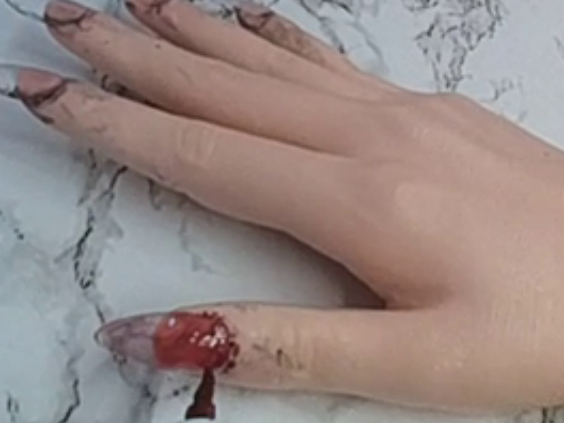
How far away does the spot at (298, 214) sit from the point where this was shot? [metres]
Roughly 0.153 metres from the viewpoint.
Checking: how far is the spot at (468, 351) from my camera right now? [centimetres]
Its depth is about 14.3 centimetres.
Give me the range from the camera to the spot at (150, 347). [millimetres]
That's 130 millimetres.
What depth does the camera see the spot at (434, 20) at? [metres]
It's roughly 0.243 metres from the lens.
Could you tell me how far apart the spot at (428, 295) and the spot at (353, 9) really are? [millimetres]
My estimate is 121 millimetres.
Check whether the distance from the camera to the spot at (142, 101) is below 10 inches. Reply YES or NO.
YES
